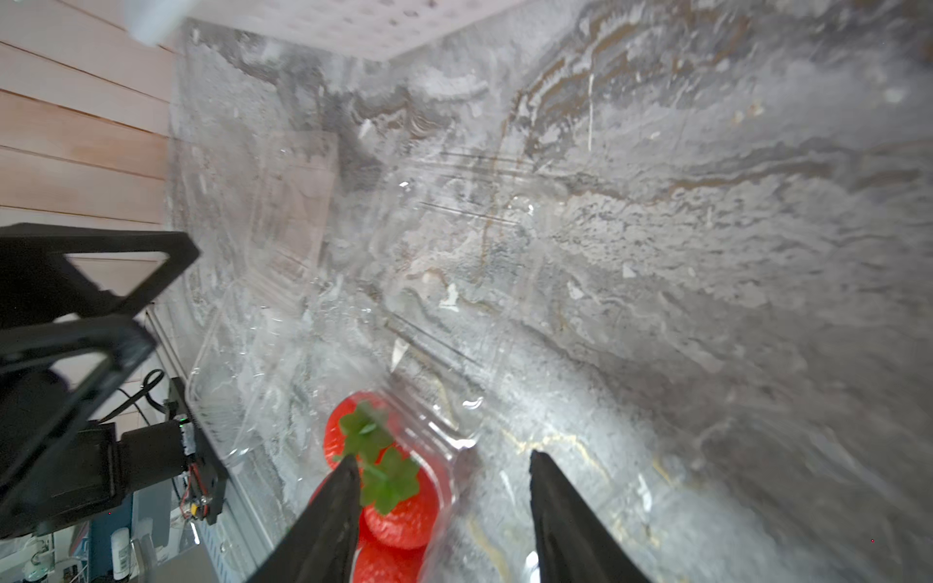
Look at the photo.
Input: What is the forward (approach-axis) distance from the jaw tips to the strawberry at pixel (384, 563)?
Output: ~0.019 m
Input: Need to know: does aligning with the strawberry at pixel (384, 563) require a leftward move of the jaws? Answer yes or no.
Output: Yes
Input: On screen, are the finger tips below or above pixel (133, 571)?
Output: Above
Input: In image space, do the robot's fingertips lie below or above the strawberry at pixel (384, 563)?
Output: Above
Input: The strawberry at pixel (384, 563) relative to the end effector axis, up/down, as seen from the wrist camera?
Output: Down by 0.087 m
